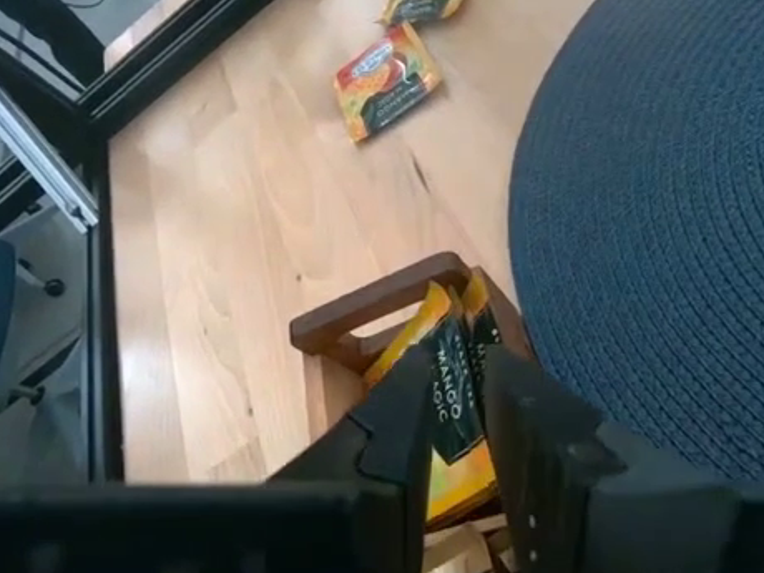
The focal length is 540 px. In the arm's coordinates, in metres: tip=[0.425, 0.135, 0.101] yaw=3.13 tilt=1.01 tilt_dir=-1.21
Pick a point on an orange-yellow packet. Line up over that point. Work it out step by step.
Orange-yellow packet: pixel (459, 357)
Spot straight below the gripper: (599, 471)
Gap right in the image ~ -0.020 m
Gap up in the image ~ 0.023 m
Image right, in the arm's axes = (cos(yaw), sin(yaw)) = (cos(3.13), sin(3.13)) = (-1.000, 0.012)
Image up, in the arm's axes = (-sin(yaw), cos(yaw)) = (-0.012, -1.000)
Move = gap right * image right + gap up * image up = -0.020 * (-1.000, 0.012) + 0.023 * (-0.012, -1.000) = (0.020, -0.023) m
Goal = tip + move = (0.425, 0.135) + (0.020, -0.023) = (0.445, 0.112) m
Distance to move = sqrt(0.020**2 + (-0.023)**2) = 0.030 m
Already lined up (within 0.02 m)? 0.030 >= 0.02, so no
